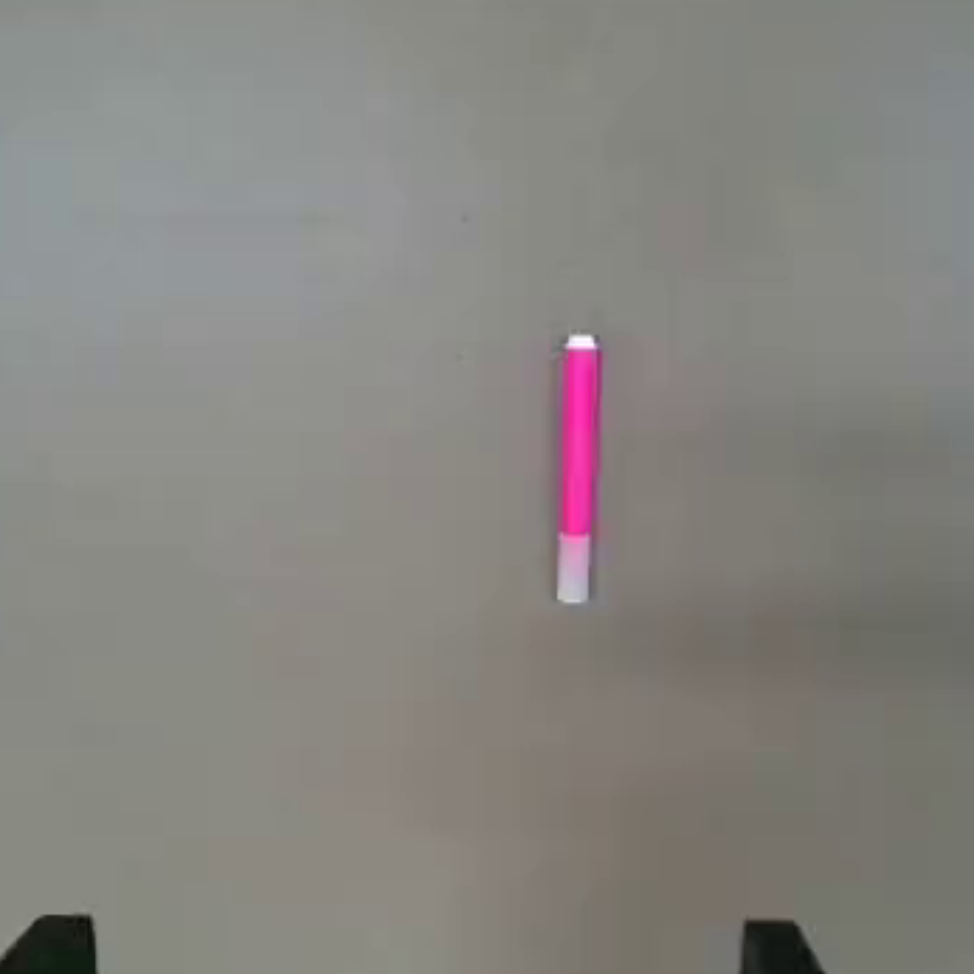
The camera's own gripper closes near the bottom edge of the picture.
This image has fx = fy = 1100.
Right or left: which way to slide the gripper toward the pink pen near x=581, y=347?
right
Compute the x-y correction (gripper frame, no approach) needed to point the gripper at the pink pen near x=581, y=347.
right by 1.9in, then up by 4.5in
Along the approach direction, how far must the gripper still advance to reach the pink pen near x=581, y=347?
15.4in
